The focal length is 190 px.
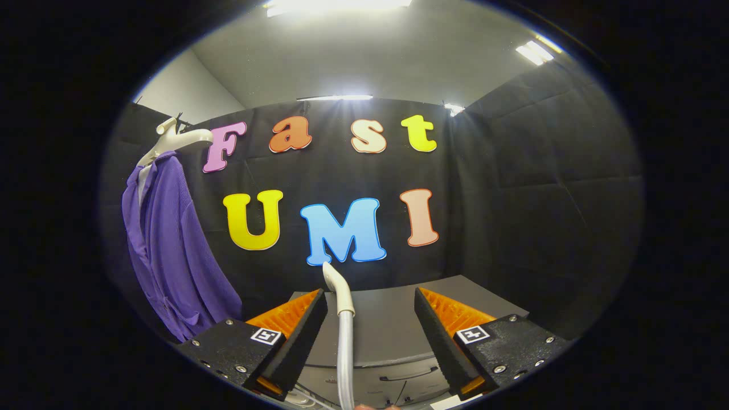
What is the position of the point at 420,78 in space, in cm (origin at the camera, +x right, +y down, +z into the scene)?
(70.0, -216.4, 189.5)

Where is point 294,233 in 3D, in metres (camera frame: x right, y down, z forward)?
(-0.327, 0.103, 0.753)

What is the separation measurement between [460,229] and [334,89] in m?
2.755

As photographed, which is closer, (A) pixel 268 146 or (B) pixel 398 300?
(B) pixel 398 300

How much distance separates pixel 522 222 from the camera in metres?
0.566

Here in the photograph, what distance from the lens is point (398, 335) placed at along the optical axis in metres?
0.271

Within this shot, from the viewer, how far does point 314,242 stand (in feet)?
2.500

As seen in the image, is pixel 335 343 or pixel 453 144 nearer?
pixel 335 343

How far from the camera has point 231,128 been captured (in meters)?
0.691

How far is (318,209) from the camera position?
781 millimetres

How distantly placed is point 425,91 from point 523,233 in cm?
279.5

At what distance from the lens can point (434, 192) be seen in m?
0.863

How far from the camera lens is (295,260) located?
2.421 ft

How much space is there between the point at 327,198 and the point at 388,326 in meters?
0.627

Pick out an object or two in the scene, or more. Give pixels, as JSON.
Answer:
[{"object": "pale hanger", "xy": [171, 139]}, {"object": "purple garment", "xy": [171, 245]}]

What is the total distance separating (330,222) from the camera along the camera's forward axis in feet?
2.564

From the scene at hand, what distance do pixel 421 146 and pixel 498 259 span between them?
2.413ft
